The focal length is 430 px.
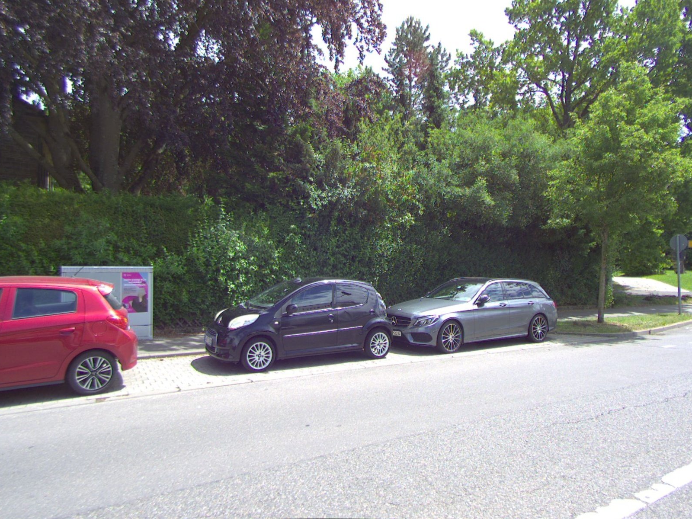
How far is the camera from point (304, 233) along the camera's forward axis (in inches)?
470

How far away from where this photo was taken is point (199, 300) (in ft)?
33.6

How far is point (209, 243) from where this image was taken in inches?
402

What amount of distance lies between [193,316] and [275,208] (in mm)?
3668

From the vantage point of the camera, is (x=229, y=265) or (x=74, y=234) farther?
(x=229, y=265)

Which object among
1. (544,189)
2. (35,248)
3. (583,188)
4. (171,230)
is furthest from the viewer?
(544,189)

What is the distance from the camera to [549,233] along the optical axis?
49.9 ft

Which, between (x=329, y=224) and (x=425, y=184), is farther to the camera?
(x=425, y=184)

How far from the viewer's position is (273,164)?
13128 millimetres

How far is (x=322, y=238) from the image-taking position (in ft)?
39.9

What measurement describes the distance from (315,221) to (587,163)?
773cm

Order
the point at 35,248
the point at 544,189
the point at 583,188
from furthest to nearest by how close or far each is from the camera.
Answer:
1. the point at 544,189
2. the point at 583,188
3. the point at 35,248

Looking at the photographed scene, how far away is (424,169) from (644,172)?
235 inches

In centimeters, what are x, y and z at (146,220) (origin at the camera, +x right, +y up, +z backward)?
(-476, 90, -1001)

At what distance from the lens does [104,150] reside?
43.4ft

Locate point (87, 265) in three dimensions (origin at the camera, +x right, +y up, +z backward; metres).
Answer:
(-5.27, -0.12, -8.49)

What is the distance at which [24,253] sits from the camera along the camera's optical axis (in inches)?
332

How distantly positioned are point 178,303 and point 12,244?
11.3 ft

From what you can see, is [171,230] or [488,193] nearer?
[171,230]

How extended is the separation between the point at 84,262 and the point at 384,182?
8.00 meters

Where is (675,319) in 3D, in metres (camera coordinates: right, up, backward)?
(10.47, -1.84, -13.93)

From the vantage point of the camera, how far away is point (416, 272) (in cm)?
1379

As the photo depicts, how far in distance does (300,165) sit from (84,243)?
5.99 meters
